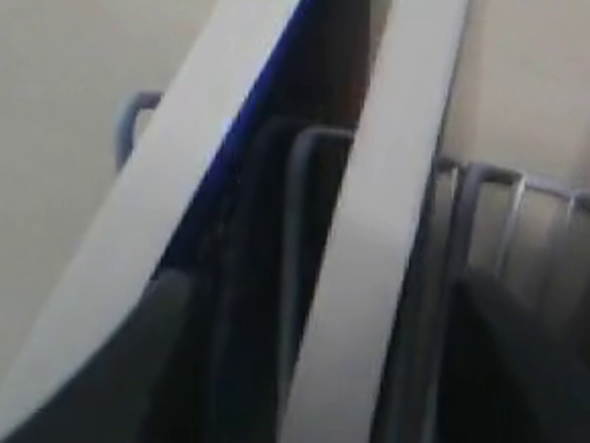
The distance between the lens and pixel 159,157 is 13 cm.
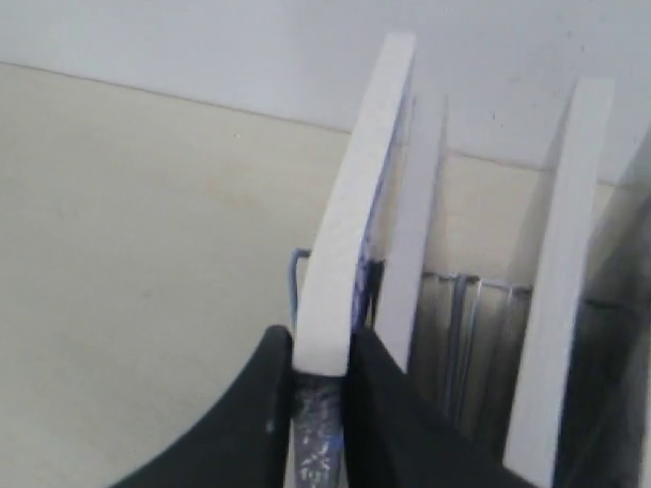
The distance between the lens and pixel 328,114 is 45 cm.
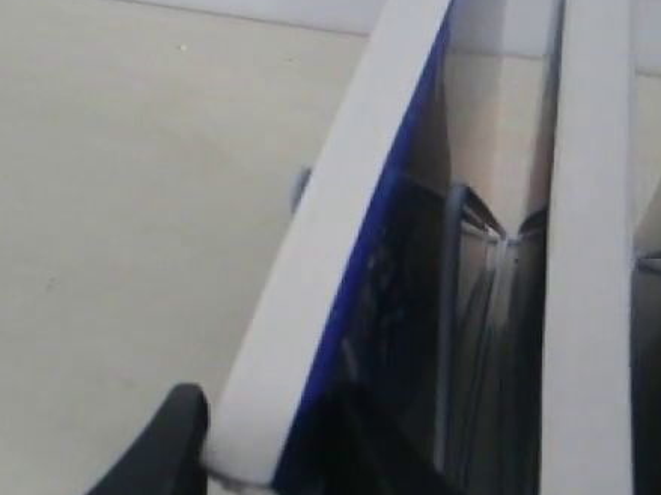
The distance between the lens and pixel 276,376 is 10 cm.
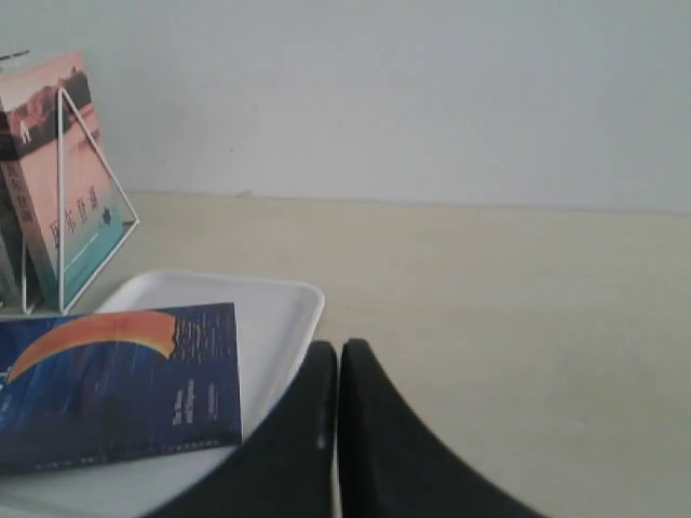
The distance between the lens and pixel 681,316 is 47 cm.
